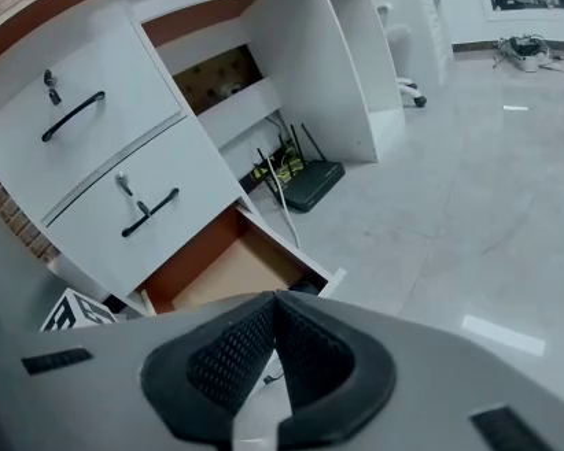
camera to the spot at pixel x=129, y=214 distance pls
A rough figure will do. about 0.29m
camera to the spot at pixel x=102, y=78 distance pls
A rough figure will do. about 0.20m
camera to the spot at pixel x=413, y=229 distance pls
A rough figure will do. about 0.51m
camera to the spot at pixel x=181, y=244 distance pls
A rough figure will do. about 0.36m
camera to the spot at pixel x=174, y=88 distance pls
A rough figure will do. about 0.28m
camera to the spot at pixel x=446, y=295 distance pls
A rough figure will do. about 0.37m
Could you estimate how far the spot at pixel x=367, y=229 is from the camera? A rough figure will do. about 0.58m
